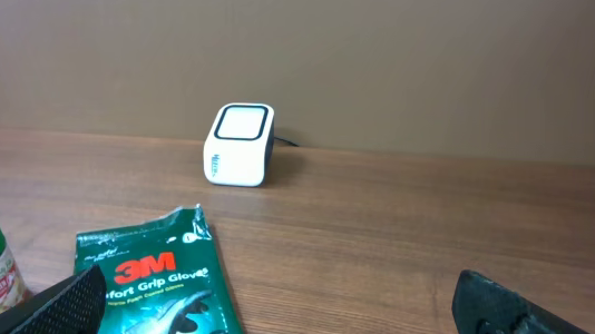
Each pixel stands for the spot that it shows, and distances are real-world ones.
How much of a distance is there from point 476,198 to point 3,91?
0.885 meters

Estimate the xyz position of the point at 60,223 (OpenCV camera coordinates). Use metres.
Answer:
(-0.296, 0.071, 0.438)

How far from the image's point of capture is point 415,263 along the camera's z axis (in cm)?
38.0

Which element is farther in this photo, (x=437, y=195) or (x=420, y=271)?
(x=437, y=195)

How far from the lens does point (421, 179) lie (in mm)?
537

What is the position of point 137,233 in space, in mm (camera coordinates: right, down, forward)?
(-174, 72, 387)

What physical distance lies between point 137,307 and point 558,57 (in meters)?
0.610

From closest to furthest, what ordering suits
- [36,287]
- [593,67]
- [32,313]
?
[32,313] < [36,287] < [593,67]

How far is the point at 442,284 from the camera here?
0.353 meters

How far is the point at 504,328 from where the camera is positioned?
7.8cm

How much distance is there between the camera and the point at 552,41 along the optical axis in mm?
508

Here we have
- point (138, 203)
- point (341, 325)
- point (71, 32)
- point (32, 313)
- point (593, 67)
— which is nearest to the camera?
point (32, 313)

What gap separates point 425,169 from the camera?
566 millimetres

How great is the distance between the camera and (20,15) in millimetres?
615

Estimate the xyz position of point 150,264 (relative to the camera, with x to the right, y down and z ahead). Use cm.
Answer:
(-14.2, 9.5, 34.6)

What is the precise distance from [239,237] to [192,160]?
0.754 ft

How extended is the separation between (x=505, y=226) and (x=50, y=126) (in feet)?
2.697

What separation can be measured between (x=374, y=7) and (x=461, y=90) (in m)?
0.184

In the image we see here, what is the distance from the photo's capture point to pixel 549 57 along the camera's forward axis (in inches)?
20.42

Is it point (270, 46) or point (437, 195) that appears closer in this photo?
point (437, 195)

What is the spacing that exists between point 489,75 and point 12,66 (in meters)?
0.853

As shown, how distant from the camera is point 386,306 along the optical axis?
32.9 centimetres
